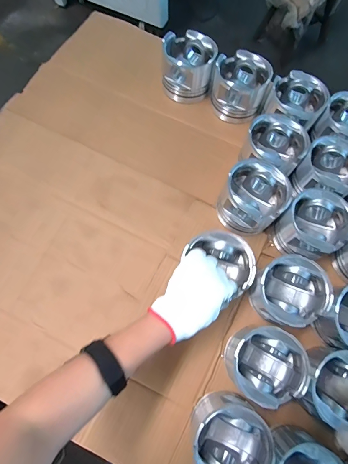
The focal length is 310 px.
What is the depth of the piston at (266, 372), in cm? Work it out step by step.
Edges: (225, 367), (310, 367)
True size ≈ 13.4 cm
Size in the image = 310 − 225 = 85 px
Distance = focal length × true size / size in the image = 310 × 13.4 / 85 = 48.9 cm
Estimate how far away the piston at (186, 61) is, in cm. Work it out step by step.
Edges: (190, 29), (190, 102)
True size ≈ 15.9 cm
Size in the image = 102 − 29 = 73 px
Distance = focal length × true size / size in the image = 310 × 15.9 / 73 = 67.5 cm
